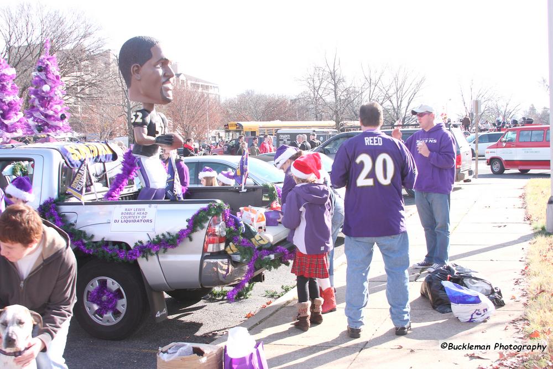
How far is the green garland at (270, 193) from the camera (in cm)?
657.4
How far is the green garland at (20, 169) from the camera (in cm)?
643.0
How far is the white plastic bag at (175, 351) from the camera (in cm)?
366.4
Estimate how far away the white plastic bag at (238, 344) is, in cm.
357.2
